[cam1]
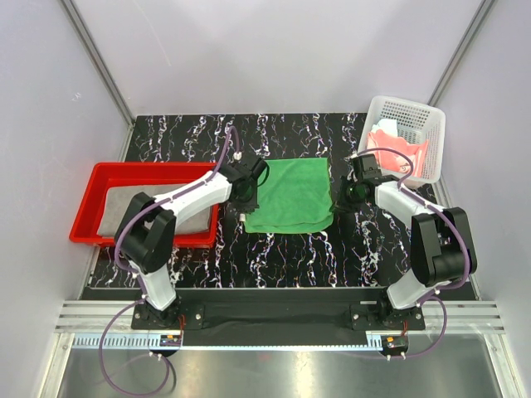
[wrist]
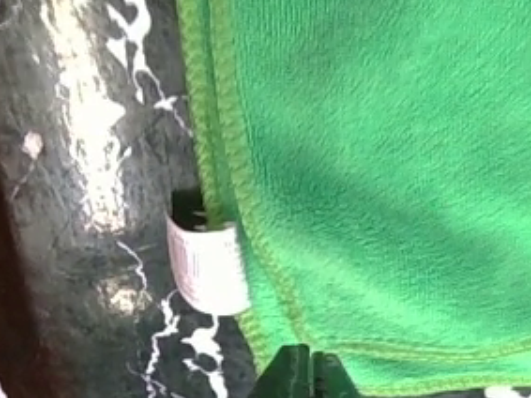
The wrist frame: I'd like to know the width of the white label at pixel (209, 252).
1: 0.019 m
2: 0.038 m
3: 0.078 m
1: 0.019 m

